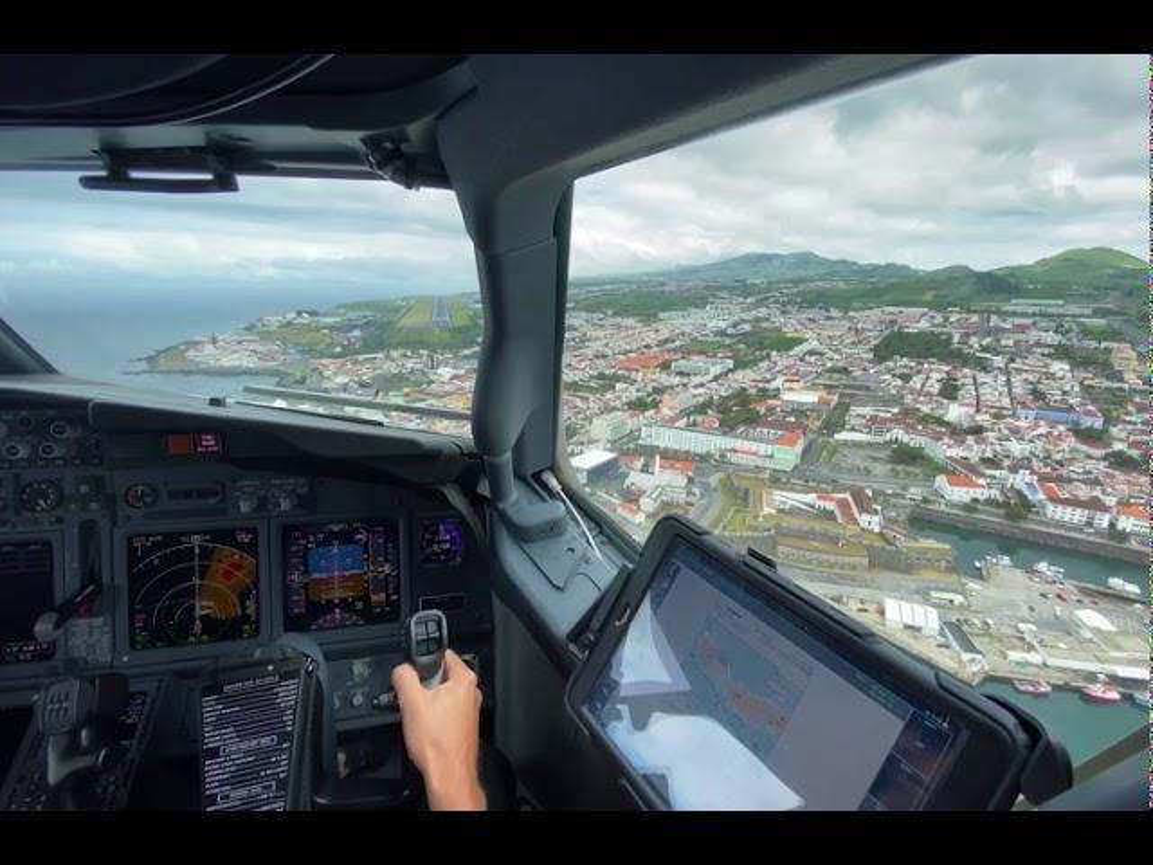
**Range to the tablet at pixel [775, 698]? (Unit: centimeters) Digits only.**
39.9

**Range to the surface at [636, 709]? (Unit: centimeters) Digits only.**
47.4

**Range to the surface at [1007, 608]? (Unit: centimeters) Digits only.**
45.9

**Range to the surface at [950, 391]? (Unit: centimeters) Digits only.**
49.3

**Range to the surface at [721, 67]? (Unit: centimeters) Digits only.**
37.9

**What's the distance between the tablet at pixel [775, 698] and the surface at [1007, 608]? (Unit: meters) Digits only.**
0.175

